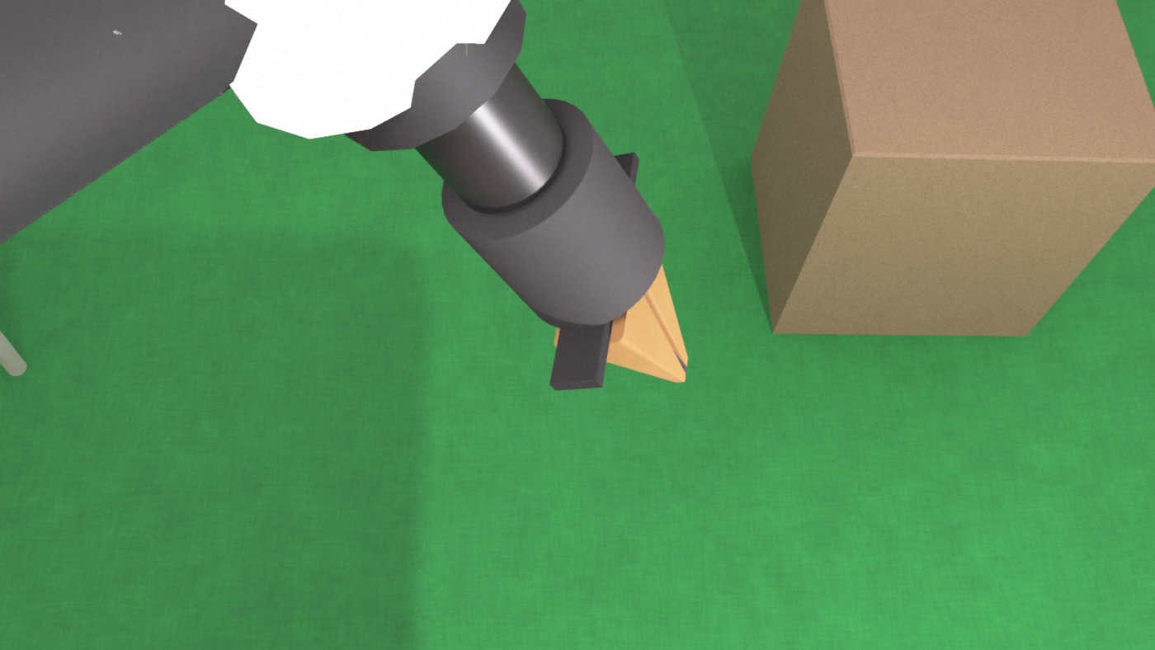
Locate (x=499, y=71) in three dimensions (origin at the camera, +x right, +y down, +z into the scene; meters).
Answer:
(-0.023, -0.073, 0.325)

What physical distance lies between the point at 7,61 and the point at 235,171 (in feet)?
5.945

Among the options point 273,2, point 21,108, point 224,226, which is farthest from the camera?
point 224,226

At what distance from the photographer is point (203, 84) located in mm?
254

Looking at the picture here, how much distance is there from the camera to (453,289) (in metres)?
1.852

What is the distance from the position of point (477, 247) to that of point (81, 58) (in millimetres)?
182

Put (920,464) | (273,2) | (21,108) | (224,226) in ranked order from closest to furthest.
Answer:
(21,108) → (273,2) → (920,464) → (224,226)

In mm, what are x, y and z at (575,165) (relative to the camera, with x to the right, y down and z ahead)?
(-1, -54, 376)

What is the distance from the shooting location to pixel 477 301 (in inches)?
72.63

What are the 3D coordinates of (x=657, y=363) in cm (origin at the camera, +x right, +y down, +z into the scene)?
(3.3, 1.6, 46.4)

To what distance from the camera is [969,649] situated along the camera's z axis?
1.614m

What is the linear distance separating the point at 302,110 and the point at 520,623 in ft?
4.548

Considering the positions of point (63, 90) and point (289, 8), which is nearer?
point (63, 90)

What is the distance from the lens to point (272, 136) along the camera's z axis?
1.983 metres

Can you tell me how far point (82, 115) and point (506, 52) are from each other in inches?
5.23

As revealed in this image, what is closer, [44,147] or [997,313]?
[44,147]

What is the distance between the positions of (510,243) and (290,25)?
12.9 cm

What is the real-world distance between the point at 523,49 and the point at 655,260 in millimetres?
1781

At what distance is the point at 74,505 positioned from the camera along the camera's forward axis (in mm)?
1631

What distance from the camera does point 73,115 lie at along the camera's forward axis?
0.222 m

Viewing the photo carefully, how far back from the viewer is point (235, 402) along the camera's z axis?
1727mm

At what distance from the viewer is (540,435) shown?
5.691ft
